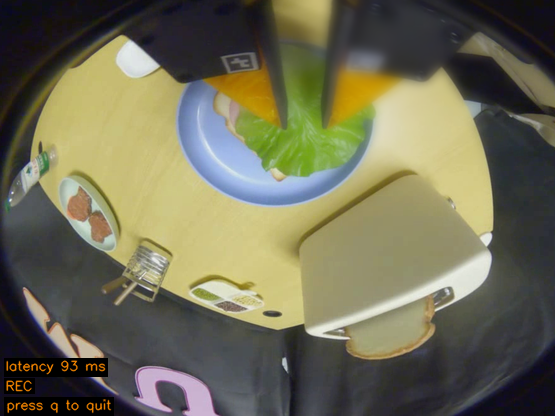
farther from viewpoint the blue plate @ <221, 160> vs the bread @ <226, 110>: the blue plate
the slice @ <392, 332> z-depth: 130 mm
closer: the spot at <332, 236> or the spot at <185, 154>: the spot at <185, 154>
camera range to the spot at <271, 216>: 310 mm
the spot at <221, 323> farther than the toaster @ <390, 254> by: 483 mm
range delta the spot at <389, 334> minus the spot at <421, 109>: -54 mm
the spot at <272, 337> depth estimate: 724 mm
